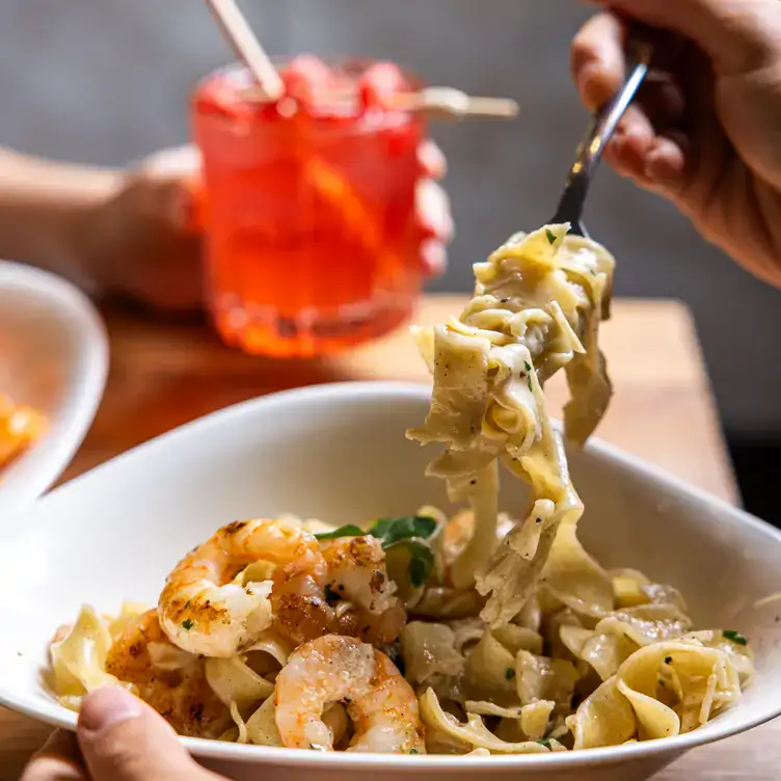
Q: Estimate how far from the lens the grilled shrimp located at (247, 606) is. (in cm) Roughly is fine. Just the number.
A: 38
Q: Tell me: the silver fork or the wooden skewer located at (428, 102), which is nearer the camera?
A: silver fork
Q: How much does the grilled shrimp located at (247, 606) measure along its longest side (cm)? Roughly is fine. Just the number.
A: 4
